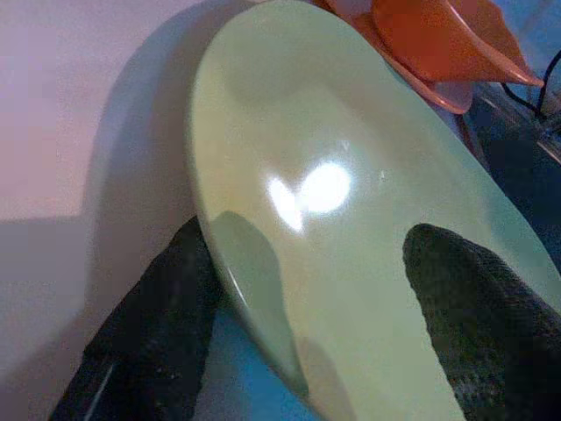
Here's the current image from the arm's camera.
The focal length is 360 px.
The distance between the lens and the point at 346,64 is 18.4 cm.
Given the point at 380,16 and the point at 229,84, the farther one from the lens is the point at 380,16.
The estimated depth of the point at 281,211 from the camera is 12.6 cm.
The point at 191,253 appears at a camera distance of 7.6 cm.
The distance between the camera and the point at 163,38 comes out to 12.9 cm.
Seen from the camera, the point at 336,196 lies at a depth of 15.2 cm.
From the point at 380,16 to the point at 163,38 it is 17.9 cm.
